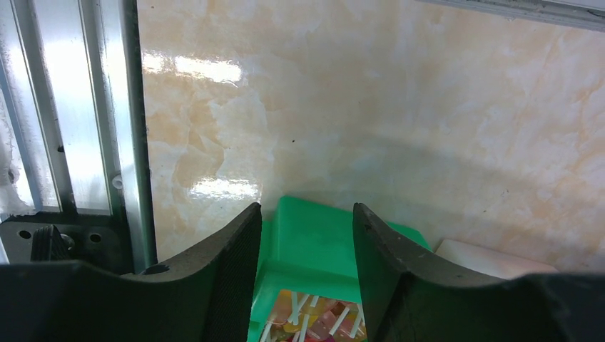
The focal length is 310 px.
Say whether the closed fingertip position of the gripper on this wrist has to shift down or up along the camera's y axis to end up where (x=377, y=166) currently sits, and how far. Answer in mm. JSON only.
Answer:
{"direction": "up", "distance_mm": 22}

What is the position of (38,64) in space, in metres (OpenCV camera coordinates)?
(-0.138, -0.055, 0.157)

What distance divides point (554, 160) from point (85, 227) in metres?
0.304

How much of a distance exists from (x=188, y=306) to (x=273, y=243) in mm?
106

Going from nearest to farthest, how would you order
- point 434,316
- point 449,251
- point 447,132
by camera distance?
point 434,316 < point 447,132 < point 449,251

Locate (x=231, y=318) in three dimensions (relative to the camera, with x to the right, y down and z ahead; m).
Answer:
(-0.021, 0.041, 0.085)

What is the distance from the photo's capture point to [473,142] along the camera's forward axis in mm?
191

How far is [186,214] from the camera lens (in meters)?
0.201

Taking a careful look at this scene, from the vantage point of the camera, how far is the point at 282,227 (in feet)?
0.542

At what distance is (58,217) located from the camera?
0.624 ft

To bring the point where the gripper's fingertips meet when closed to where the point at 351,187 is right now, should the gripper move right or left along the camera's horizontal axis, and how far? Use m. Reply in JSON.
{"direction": "right", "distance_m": 0.028}

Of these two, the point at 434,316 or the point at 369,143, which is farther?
the point at 369,143

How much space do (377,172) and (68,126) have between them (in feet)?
0.599

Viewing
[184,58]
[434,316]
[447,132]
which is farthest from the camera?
[447,132]

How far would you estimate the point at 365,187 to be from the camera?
0.201 metres

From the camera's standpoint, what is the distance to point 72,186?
18.7cm

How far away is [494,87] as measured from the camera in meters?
0.177

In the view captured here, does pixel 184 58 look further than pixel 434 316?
Yes

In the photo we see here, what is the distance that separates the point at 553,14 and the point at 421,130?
0.299ft

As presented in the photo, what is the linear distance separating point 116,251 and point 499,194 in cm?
26.0

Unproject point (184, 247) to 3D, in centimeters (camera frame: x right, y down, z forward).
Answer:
(-8.5, 5.3, 21.2)

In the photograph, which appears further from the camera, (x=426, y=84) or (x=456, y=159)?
(x=456, y=159)

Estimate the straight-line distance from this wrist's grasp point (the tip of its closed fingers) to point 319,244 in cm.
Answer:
2.4

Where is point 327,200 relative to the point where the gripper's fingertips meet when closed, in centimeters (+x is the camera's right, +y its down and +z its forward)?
(1.3, 0.0, 5.4)

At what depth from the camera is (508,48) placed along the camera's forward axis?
0.168 m

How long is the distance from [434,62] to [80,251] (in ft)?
0.810

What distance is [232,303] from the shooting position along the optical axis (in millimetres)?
86
